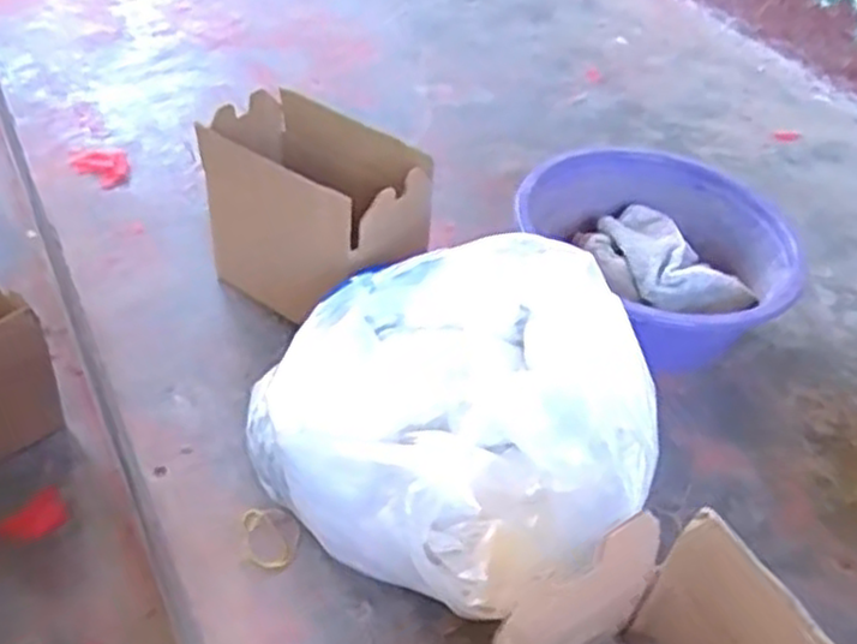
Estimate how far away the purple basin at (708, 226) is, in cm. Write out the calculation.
Edges: (560, 155), (735, 341)
Physical span ≈ 26.7 cm
Span in the image = √((735 - 560)² + (341 - 155)²) = 255 px
Focal length ≈ 860 px
Distance = focal length · physical span / span in the image = 860 · 26.7 / 255 = 90.0 cm
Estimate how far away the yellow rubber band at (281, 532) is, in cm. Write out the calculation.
Edges: (271, 507), (271, 570)
Physical span ≈ 5.0 cm
Span in the image = 570 - 507 = 63 px
Distance = focal length · physical span / span in the image = 860 · 5.0 / 63 = 68.3 cm
